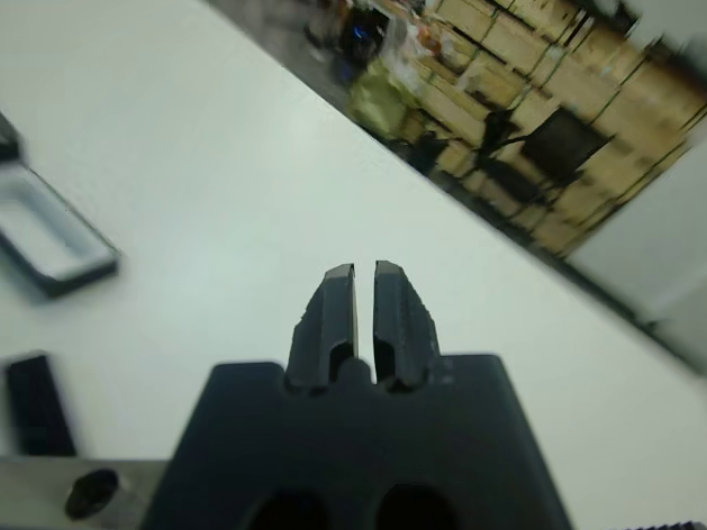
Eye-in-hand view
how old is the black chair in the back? Can't tell the chair's age from a photo.
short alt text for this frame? Wrist view of gripper over white table
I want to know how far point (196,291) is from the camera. 0.273 m
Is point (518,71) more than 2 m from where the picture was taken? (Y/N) Y
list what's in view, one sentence A dark two-finger gripper, a white tabletop, dark-edged items at the left, a black chair and stacked tan boxes or crates in the background.
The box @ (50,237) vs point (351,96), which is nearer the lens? The box @ (50,237)
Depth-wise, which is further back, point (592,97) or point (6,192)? Point (592,97)
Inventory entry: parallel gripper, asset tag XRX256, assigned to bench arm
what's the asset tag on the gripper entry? XRX256
